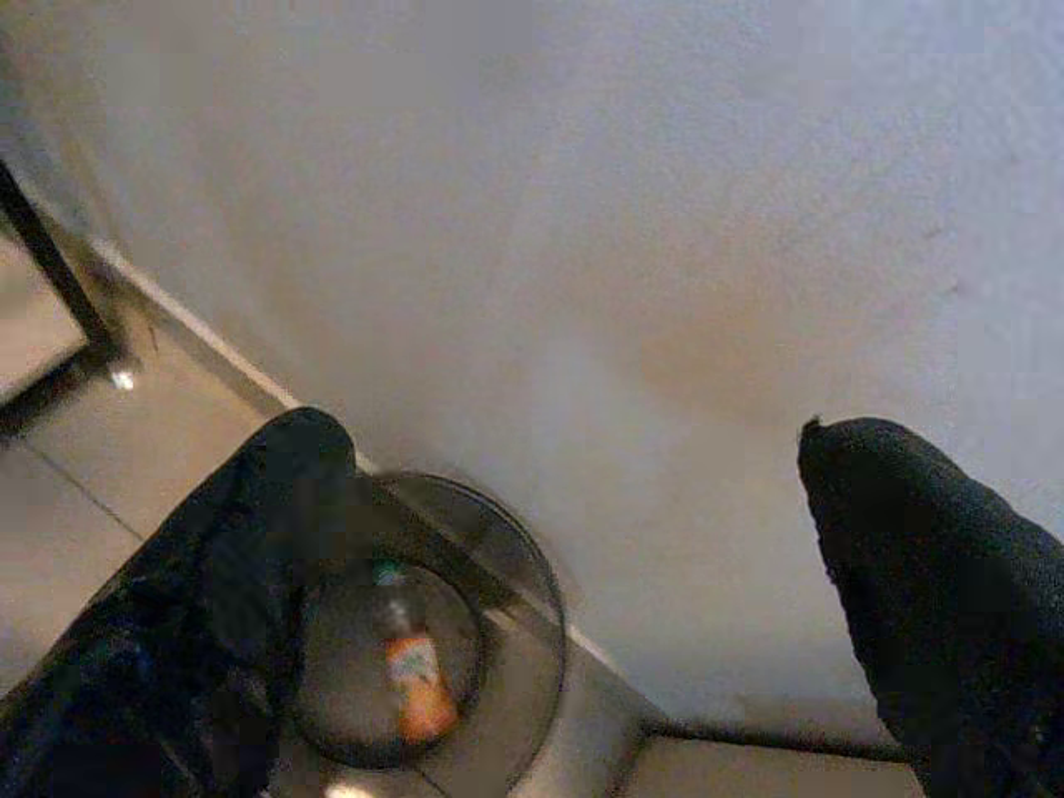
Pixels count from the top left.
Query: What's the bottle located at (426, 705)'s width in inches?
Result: 1.8
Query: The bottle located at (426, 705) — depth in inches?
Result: 25.6
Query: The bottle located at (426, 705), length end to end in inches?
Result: 6.7
